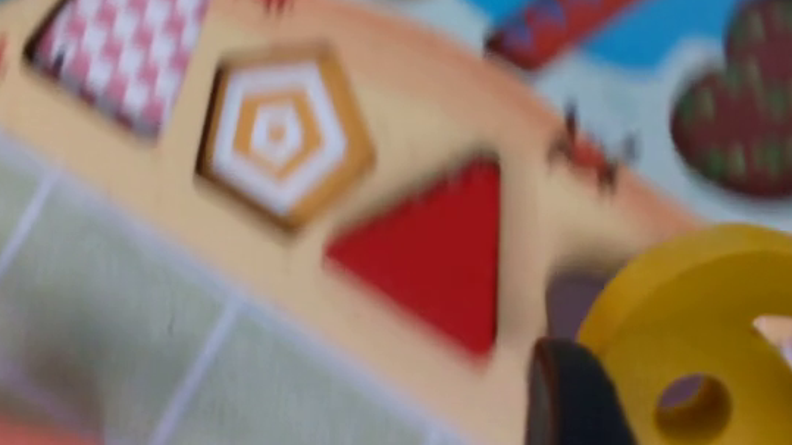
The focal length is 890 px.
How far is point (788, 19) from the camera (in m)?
0.17
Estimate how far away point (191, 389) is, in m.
0.18
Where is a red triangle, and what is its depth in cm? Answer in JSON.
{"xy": [434, 253], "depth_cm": 16.4}
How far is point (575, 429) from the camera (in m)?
0.09
